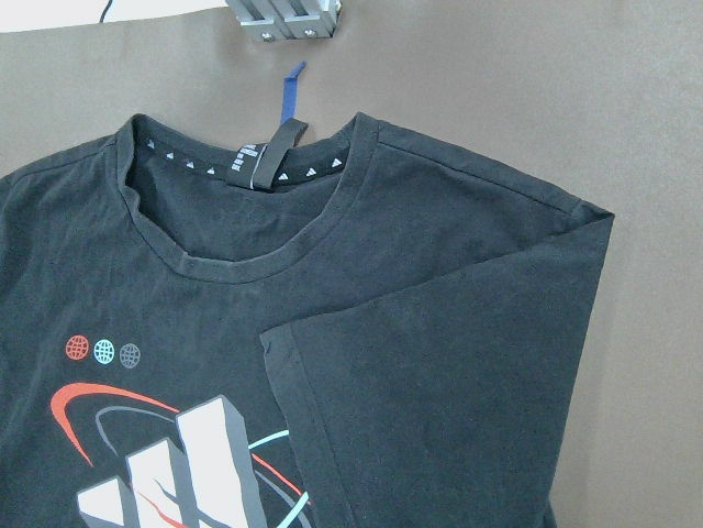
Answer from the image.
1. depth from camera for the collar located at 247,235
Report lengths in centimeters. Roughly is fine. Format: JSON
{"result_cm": 35}
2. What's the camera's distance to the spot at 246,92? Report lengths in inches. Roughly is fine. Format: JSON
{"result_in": 15}
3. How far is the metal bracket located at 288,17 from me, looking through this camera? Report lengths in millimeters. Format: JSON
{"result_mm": 341}
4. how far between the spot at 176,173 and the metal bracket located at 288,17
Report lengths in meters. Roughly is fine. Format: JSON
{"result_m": 0.14}
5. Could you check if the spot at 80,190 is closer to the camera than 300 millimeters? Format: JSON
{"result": false}
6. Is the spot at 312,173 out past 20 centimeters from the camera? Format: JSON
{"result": true}
